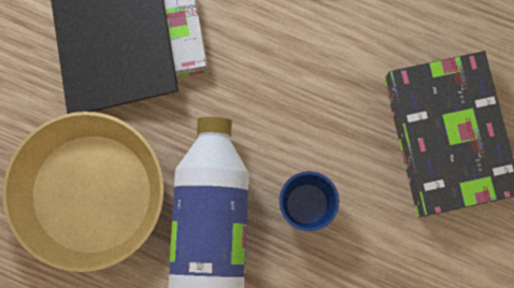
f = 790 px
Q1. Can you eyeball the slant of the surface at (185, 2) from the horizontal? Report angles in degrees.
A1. Around 0°.

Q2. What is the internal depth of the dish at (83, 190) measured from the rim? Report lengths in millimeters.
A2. Around 31 mm.

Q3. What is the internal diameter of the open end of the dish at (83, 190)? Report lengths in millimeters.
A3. Around 131 mm.

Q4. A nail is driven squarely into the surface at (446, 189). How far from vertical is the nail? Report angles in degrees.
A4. Around 0°.

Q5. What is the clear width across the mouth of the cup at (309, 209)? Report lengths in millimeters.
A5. Around 45 mm.

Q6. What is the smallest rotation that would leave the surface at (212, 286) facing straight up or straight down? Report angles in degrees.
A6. Around 13°.

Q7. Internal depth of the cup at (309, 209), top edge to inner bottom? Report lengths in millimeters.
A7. Around 35 mm.

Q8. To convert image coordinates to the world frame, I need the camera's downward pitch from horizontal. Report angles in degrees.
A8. Around 81°.

